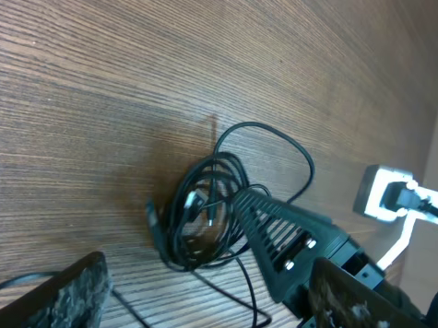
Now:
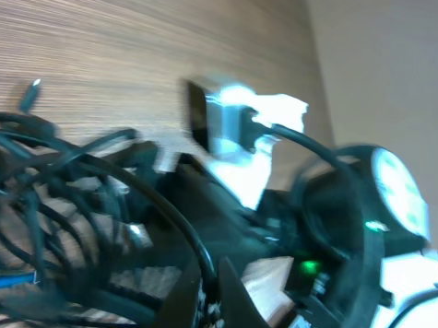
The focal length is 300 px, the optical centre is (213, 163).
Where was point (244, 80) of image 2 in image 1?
[367, 110]
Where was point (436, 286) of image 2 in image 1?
out of view
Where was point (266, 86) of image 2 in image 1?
[384, 123]
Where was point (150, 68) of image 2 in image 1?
[293, 69]
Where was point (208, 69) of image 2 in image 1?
[341, 87]
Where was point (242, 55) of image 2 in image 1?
[375, 83]
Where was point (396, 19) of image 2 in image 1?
out of view
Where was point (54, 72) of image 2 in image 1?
[211, 43]
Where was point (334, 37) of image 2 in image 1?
out of view
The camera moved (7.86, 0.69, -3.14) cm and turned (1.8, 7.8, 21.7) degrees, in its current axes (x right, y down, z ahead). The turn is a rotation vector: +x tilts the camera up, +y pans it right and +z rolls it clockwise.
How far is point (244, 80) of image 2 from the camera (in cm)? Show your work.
Same point in image 1: (367, 110)
Lens distortion: small
Without the rotation = (367, 110) rotated by (-1.8, -7.8, -21.7) degrees = (292, 79)
Parallax in x = 292 - 244 = 48 px
Pixels from centre = 292 - 213 = 79 px
Depth = (focal length * move right - pixels from centre * move ahead) / parallax = (300 * 7.86 - 79 * (-3.14)) / 48 = (2358 - (-248.06)) / 48 = 2606.06 / 48 = 54.3 cm
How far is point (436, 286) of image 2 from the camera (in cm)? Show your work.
Same point in image 1: out of view, so can't triangulate
Estimated depth ~ 23.0 cm
